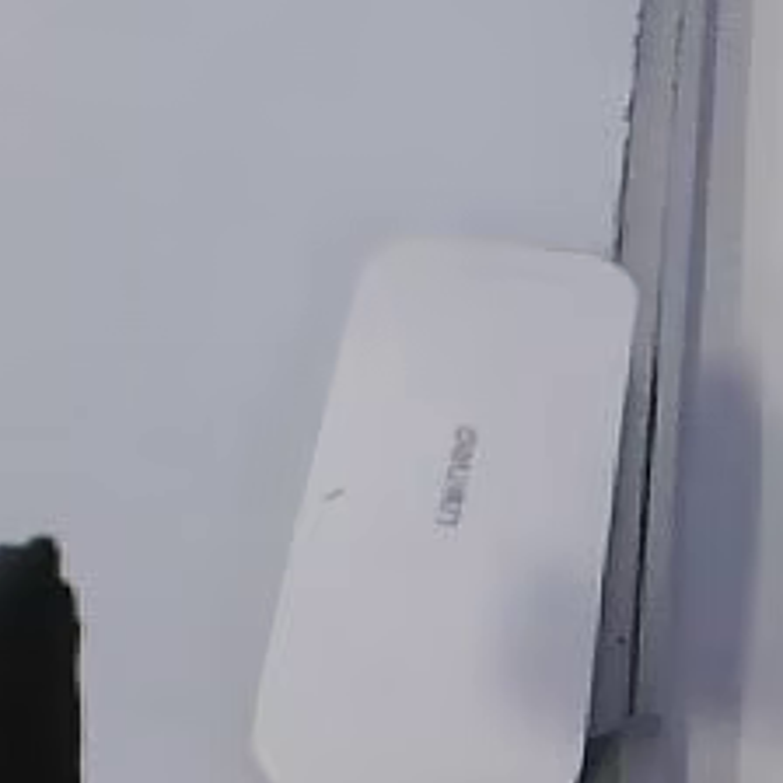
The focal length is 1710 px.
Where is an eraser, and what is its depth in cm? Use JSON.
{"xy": [452, 536], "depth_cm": 33.2}
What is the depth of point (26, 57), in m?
0.461
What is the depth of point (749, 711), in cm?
35.7
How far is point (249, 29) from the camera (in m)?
0.466
